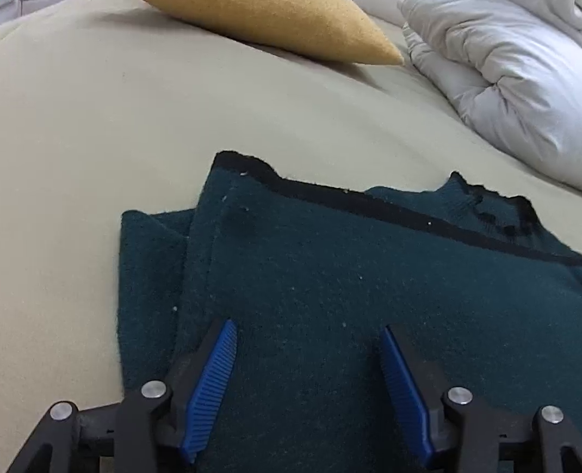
dark teal knitted garment in view: yes
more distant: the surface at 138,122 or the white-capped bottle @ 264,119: not found
distance the surface at 195,193 to the surface at 193,263: 0.051 m
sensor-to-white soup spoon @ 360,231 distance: no white soup spoon visible
white duvet pixel: 540,84
